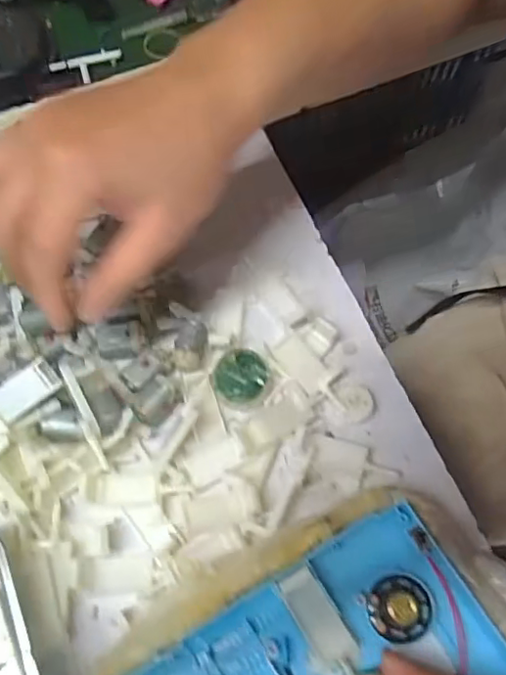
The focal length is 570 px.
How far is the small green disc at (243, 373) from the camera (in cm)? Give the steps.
Edges: (210, 379), (270, 379)
Actual size: about 3.4 cm
Apparent size = 270 - 210 = 60 px
Distance from the camera = focal length * actual size / apparent size = 570 * 3.4 / 60 = 32.3 cm
